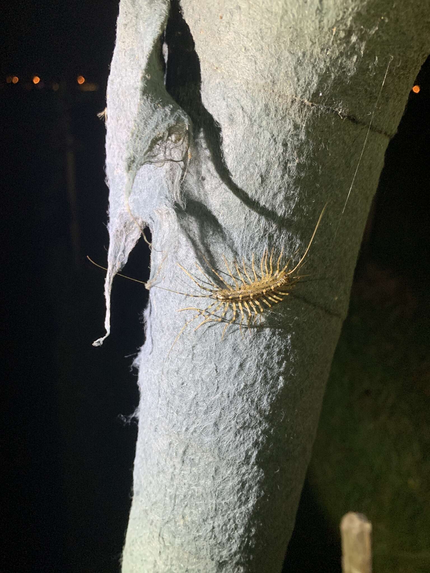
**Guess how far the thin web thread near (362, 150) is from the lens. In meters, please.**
0.218

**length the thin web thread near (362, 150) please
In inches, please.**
3.0

